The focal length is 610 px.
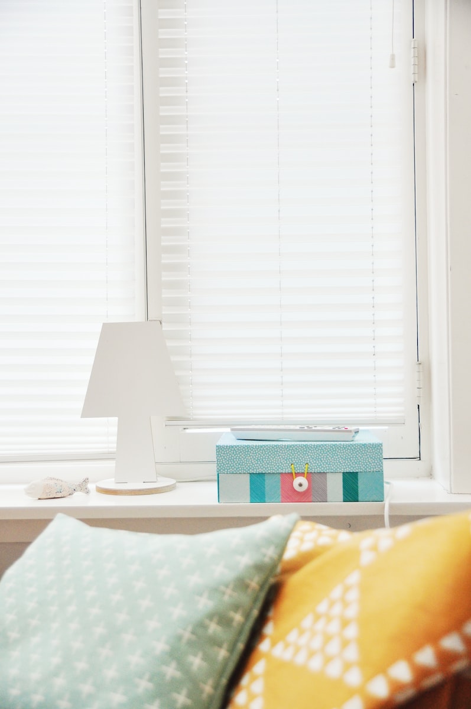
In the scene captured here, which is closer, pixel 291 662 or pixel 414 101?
pixel 291 662

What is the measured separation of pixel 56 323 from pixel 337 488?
88 cm

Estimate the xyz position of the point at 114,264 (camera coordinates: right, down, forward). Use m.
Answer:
(-0.33, -0.25, 1.69)

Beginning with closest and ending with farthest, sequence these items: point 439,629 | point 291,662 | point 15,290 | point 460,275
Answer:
point 439,629 < point 291,662 < point 460,275 < point 15,290

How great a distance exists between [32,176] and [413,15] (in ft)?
3.65

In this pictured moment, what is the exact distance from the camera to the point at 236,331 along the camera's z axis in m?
1.65

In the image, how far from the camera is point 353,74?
64.6 inches

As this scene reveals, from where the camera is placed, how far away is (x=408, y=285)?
5.36 feet

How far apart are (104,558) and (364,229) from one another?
3.73ft

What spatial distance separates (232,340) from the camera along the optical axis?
1.64 meters

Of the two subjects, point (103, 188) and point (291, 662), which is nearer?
point (291, 662)

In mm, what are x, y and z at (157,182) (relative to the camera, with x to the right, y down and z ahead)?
(-213, -471, 1673)

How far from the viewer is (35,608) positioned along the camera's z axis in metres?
0.81

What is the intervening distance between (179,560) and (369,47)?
145cm

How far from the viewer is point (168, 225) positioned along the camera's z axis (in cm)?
168

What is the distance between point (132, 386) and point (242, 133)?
747 mm

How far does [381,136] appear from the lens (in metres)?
1.64

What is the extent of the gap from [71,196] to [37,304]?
1.03 feet

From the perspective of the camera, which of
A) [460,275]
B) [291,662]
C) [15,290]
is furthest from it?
[15,290]

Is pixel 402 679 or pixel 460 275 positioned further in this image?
pixel 460 275

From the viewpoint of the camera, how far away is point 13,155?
5.55 feet

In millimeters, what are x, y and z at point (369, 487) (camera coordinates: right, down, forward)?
(297, 294, 1355)

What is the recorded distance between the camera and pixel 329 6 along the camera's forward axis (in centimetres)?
164
